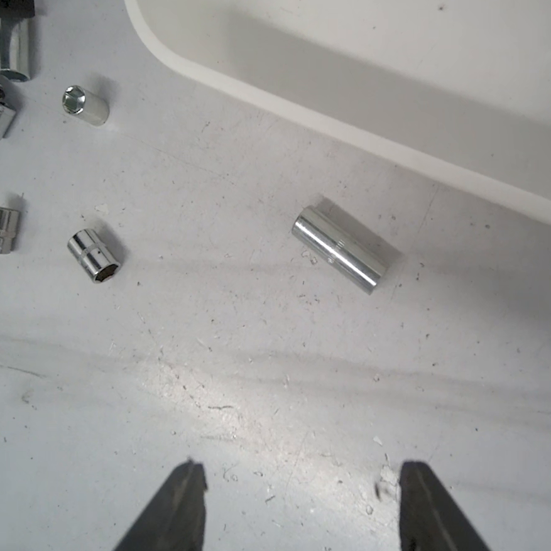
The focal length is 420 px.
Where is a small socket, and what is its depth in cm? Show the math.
Position in the image: (85, 243)
Opposite edges: (75, 233), (109, 277)
Size in pixels = √((109 - 75)² + (277 - 233)²) = 56 px
Physical size ≈ 3.0 cm
Depth = focal length · physical size / size in pixels = 420 · 3.0 / 56 = 22.5 cm
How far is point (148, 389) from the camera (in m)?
0.23
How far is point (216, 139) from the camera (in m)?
0.23
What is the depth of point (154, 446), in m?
0.23
